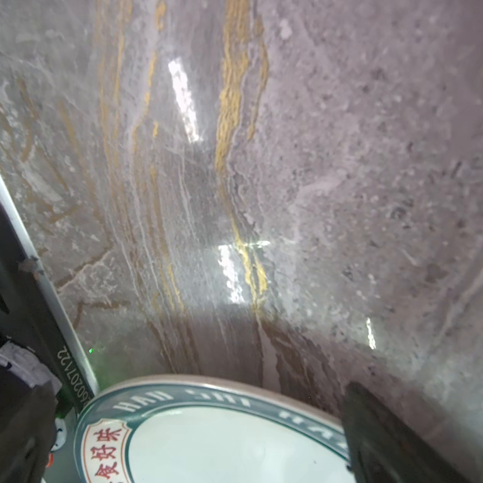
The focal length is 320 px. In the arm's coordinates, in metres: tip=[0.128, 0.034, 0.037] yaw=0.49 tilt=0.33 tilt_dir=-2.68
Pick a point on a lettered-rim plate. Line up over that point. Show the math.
Lettered-rim plate: pixel (132, 400)
Where the gripper would land: (222, 324)
Gap right in the picture ≈ -0.035 m
Gap up in the picture ≈ -0.039 m
Picture right, in the arm's axes = (cos(yaw), sin(yaw)) = (cos(0.49), sin(0.49)) = (0.882, 0.471)
Picture up, in the arm's axes = (-sin(yaw), cos(yaw)) = (-0.471, 0.882)
Move = gap right × picture right + gap up × picture up = -0.035 × (0.882, 0.471) + (-0.039) × (-0.471, 0.882) = (-0.013, -0.051) m
Goal = tip + move = (0.128, 0.034) + (-0.013, -0.051) = (0.115, -0.017) m
Distance to move = √((-0.013)² + (-0.051)²) = 0.053 m
Lined up before the move (within 0.02 m)? 0.053 ≥ 0.02, so no
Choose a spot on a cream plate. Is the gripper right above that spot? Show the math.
Cream plate: pixel (186, 442)
Where the gripper would land: (222, 324)
Gap right in the picture ≈ -0.011 m
Gap up in the picture ≈ -0.060 m
Picture right, in the arm's axes = (cos(yaw), sin(yaw)) = (cos(0.49), sin(0.49)) = (0.882, 0.471)
Picture up, in the arm's axes = (-sin(yaw), cos(yaw)) = (-0.471, 0.882)
Move = gap right × picture right + gap up × picture up = -0.011 × (0.882, 0.471) + (-0.060) × (-0.471, 0.882) = (0.019, -0.058) m
Goal = tip + move = (0.128, 0.034) + (0.019, -0.058) = (0.147, -0.024) m
Distance to move = √(0.019² + (-0.058)²) = 0.061 m
Lined up (within 0.02 m)? 0.061 ≥ 0.02, so no
